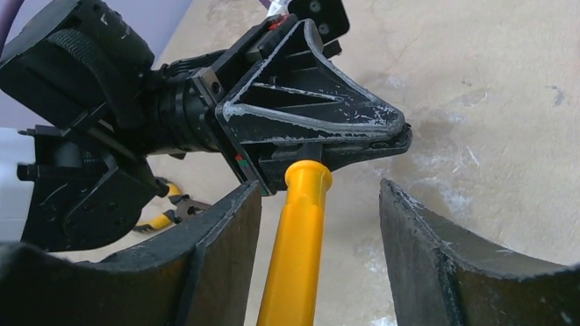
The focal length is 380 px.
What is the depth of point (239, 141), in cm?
18.6
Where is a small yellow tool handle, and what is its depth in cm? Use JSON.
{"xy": [289, 299], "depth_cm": 10.7}
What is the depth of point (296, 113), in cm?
18.3
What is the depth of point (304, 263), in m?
0.115
